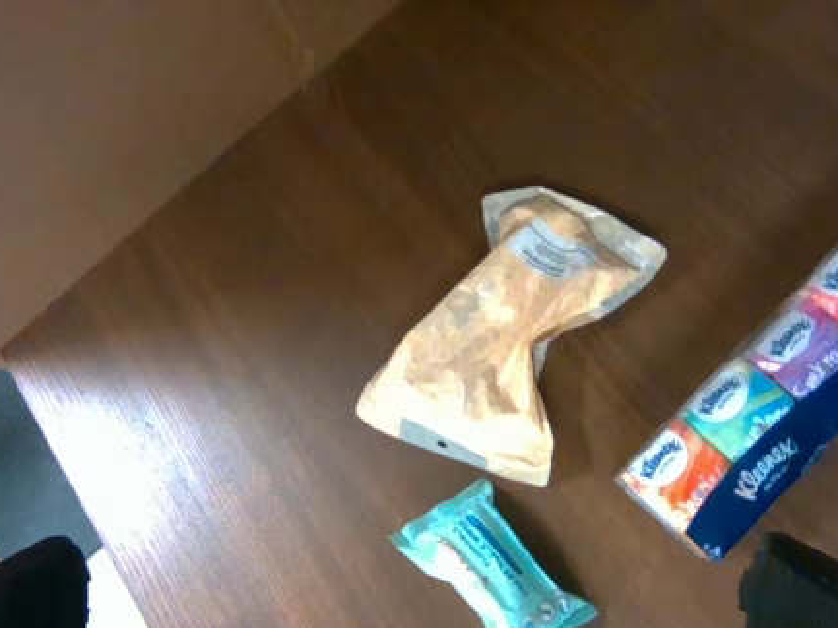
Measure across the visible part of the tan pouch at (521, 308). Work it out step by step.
Actual size ≈ 21.5 cm
Opposite edges: (445, 455), (578, 201)
Size in pixels = √((578 − 445)² + (455 − 201)²) = 287 px
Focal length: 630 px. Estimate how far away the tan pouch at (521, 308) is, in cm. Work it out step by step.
Depth = focal length × actual size / size in pixels = 630 × 21.5 / 287 = 47.2 cm
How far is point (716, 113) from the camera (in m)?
0.480
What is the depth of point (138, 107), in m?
0.482
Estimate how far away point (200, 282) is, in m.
0.546
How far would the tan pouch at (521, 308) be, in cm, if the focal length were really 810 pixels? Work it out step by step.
Depth = focal length × actual size / size in pixels = 810 × 21.5 / 287 = 60.7 cm
